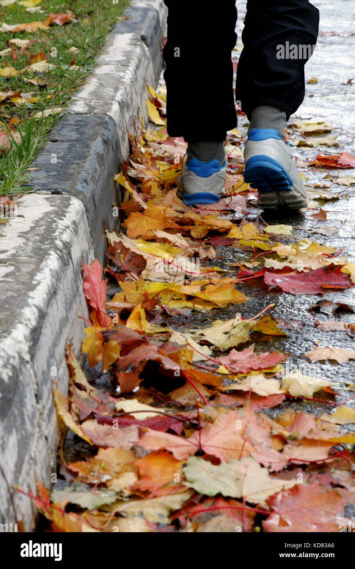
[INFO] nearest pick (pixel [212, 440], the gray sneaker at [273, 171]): Pixel [212, 440].
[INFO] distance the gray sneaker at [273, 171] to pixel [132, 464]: 0.7 meters.
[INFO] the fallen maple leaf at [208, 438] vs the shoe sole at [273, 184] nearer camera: The fallen maple leaf.
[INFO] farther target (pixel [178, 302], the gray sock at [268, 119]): The gray sock at [268, 119].
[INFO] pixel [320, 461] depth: 1.2 meters.
